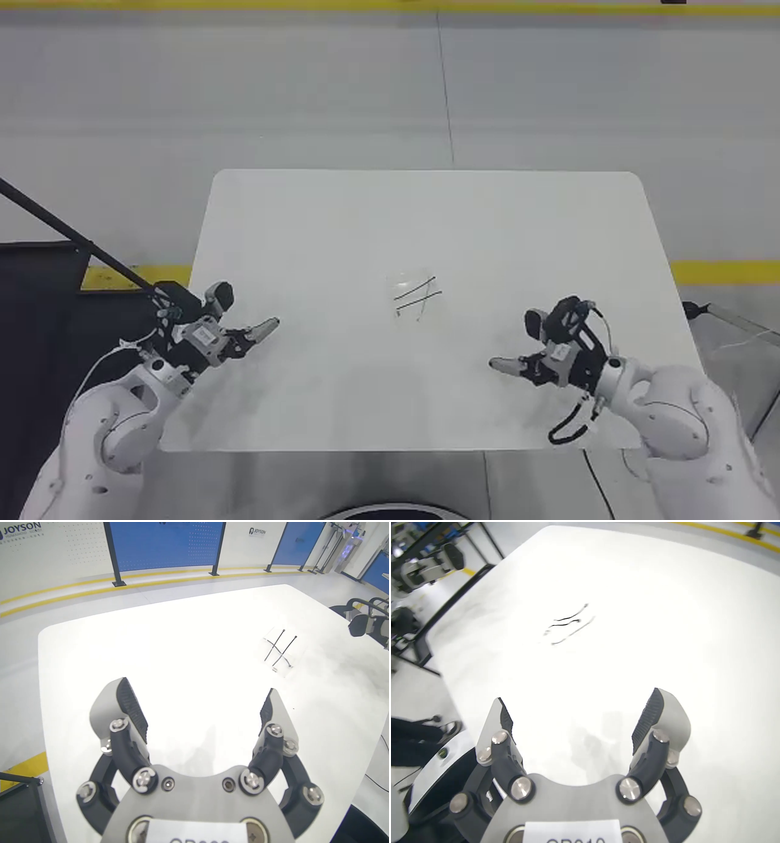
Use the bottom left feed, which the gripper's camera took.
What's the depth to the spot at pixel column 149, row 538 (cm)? 149.1cm, roughly.
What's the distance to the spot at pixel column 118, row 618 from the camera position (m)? The spot at pixel column 118, row 618 sits about 0.360m away.
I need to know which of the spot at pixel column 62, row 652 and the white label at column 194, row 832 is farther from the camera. The more distant is the spot at pixel column 62, row 652.
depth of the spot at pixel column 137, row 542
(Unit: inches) Close to 57.6in.
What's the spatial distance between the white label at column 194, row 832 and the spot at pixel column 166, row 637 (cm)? Straight line: 34.2cm.
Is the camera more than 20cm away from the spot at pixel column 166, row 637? Yes
